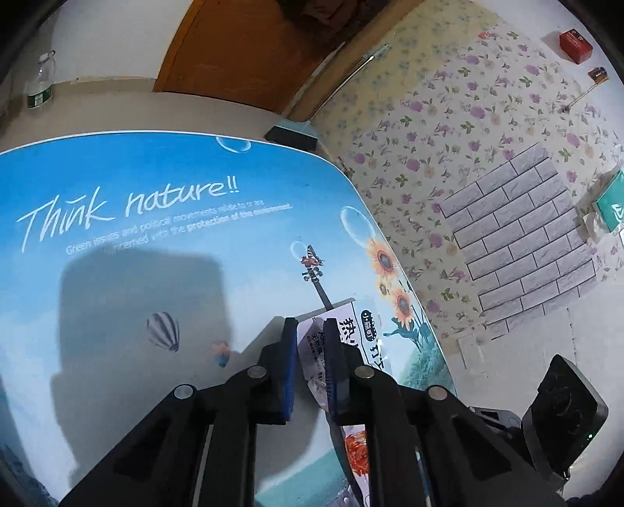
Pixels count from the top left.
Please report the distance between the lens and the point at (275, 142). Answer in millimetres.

1223mm

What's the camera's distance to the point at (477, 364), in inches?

34.4in

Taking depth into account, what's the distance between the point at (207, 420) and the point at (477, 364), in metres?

1.237m

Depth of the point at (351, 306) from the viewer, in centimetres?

15.3cm

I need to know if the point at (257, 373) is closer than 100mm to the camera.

Yes

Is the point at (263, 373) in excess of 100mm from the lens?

No

